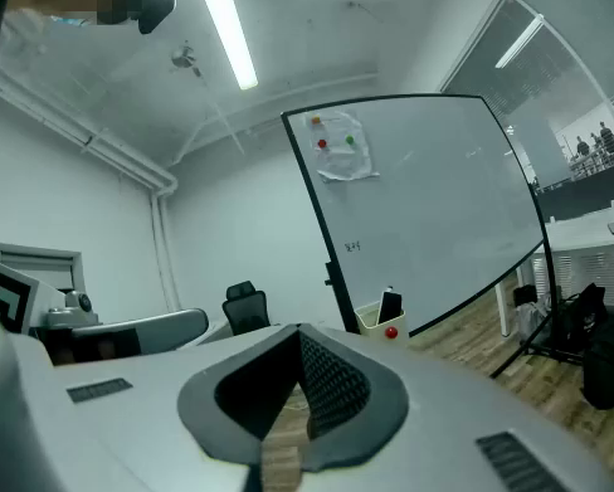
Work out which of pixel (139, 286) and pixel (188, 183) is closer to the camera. pixel (139, 286)
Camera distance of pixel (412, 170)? around 0.62 meters
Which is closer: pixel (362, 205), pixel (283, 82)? pixel (362, 205)
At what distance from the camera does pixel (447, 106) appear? around 0.67 meters
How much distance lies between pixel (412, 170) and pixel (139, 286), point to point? around 2.71 meters
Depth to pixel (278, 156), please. around 2.62 meters
